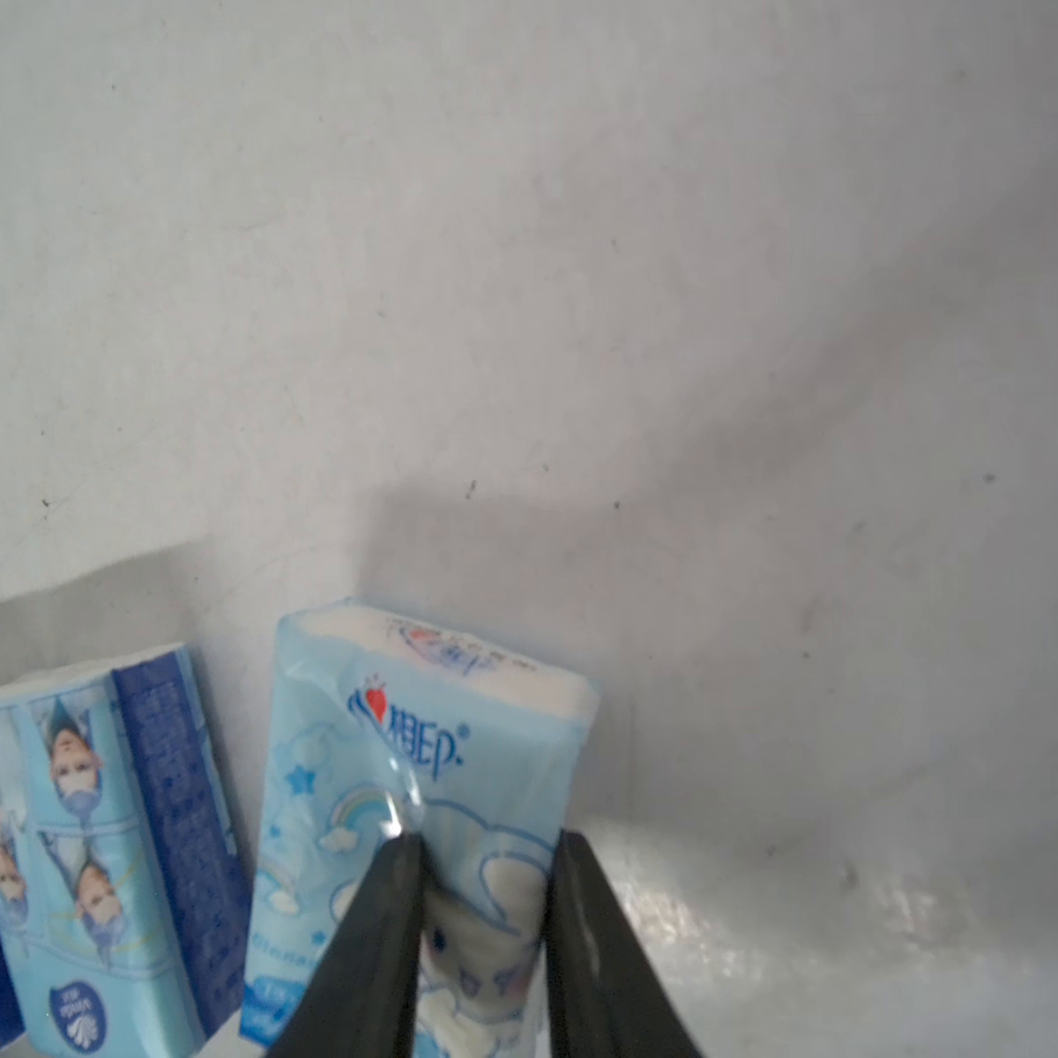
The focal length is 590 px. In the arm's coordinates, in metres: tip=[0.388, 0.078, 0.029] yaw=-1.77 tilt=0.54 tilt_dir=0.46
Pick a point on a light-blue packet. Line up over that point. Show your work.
Light-blue packet: pixel (428, 732)
Going straight down, the gripper lands at: (485, 866)
Error right in the image ≈ -0.004 m
Error up in the image ≈ 0.025 m
Image right, in the arm's axes = (cos(yaw), sin(yaw)) = (cos(-1.77), sin(-1.77)) = (-0.198, -0.980)
Image up, in the arm's axes = (-sin(yaw), cos(yaw)) = (0.980, -0.198)
Move = error right * image right + error up * image up = -0.004 * (-0.198, -0.980) + 0.025 * (0.980, -0.198) = (0.025, -0.001) m
Target = tip + move = (0.388, 0.078) + (0.025, -0.001) = (0.413, 0.077) m
Distance to move = sqrt(0.025^2 + (-0.001)^2) = 0.025 m
Lined up before the move (within 0.02 m)? 0.025 >= 0.02, so no
